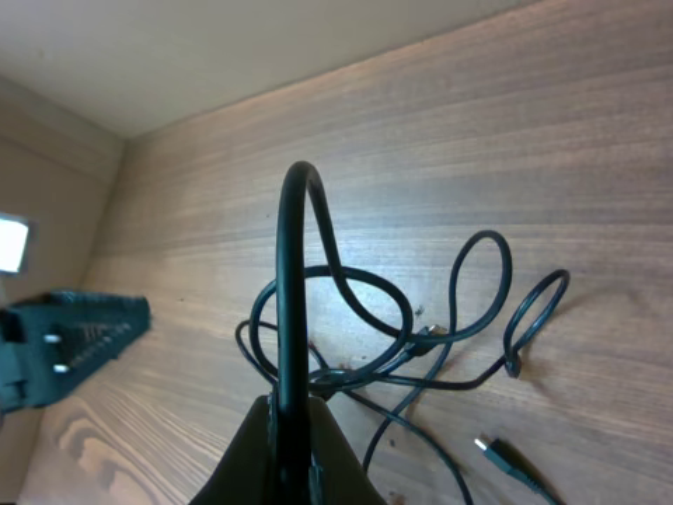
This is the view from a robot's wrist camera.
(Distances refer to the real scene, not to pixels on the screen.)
Measured point to point, the point at [435, 299] and the point at [508, 133] are 16.9 cm apart.
From the lens, the point at [508, 133] is about 44.1 cm away.
Of the pair the point at [435, 299] and the point at [18, 351], the one farther out is the point at [435, 299].
